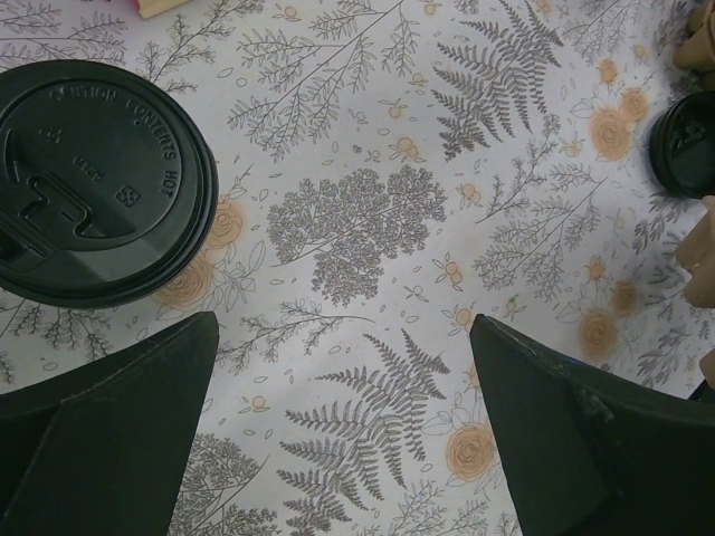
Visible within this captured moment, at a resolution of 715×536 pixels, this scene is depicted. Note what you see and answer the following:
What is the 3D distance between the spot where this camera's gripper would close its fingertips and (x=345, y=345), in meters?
0.149

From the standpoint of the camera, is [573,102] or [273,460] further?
[573,102]

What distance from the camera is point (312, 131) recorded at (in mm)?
295

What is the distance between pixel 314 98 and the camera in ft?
0.974

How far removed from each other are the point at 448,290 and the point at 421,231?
1.87 inches

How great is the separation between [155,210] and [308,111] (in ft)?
0.558

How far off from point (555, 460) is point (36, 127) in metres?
0.181

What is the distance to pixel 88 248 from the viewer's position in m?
0.147

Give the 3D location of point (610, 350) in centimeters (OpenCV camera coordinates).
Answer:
(21.9, 6.5, 36.3)

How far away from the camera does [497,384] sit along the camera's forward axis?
126mm

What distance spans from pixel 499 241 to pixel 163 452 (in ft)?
0.941

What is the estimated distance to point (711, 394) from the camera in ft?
1.305

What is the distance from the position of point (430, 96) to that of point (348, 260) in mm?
139

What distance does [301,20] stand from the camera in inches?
11.67

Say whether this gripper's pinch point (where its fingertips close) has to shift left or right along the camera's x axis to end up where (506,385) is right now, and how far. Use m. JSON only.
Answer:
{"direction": "right", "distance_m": 0.045}

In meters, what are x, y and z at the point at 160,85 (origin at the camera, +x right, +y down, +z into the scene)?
(-0.116, -0.115, 0.268)

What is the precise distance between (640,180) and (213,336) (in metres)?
0.395

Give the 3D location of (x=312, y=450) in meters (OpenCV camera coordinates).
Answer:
(-0.024, 0.116, 0.285)

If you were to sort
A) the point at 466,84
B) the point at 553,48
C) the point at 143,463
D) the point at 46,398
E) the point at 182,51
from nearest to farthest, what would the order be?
the point at 46,398 < the point at 143,463 < the point at 182,51 < the point at 466,84 < the point at 553,48

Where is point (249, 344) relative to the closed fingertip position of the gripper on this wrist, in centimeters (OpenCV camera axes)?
(-6.1, 2.8, 12.7)

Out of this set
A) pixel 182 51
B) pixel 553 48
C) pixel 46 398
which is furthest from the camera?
pixel 553 48

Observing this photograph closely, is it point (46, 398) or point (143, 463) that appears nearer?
point (46, 398)

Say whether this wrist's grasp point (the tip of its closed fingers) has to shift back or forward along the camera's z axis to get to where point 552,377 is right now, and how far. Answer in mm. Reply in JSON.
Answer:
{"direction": "back", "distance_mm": 56}

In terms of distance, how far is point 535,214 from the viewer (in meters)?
0.346

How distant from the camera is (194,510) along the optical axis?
0.860ft

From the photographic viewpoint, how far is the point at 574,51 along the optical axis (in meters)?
0.366

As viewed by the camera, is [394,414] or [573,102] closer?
[394,414]
